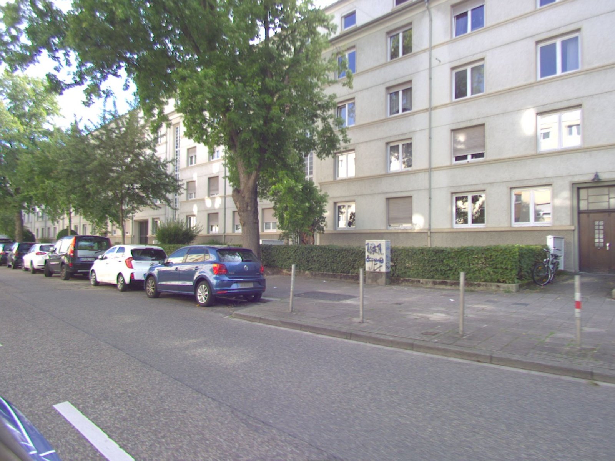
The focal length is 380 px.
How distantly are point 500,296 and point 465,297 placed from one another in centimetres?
81

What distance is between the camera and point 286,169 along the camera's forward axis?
14.9 meters

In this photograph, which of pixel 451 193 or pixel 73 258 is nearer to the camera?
pixel 73 258

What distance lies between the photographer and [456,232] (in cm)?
1803

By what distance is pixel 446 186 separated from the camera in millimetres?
18448

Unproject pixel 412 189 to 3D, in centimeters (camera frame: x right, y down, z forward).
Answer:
(544, -204, 1967)

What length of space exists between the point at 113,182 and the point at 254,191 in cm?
1104

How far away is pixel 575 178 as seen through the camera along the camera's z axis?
1479 centimetres

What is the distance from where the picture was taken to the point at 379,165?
832 inches

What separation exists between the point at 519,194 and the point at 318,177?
11.8m

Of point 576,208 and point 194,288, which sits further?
point 576,208

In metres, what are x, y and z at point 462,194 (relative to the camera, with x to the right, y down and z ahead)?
(7.42, -1.70, 18.12)

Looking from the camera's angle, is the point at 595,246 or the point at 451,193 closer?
the point at 595,246

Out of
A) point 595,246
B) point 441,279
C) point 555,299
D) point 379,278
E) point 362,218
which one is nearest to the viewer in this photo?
point 555,299

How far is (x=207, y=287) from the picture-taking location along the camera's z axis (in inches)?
346

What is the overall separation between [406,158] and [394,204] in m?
2.57

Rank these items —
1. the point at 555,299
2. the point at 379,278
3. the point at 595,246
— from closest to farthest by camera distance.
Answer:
the point at 555,299 → the point at 379,278 → the point at 595,246

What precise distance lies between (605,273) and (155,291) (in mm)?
15966

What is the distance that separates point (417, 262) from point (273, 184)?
26.7ft

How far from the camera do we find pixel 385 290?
10.8 meters

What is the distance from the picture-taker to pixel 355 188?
22141 millimetres

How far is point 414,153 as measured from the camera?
1966 cm

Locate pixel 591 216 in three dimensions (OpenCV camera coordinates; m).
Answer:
(11.21, -0.54, 14.74)
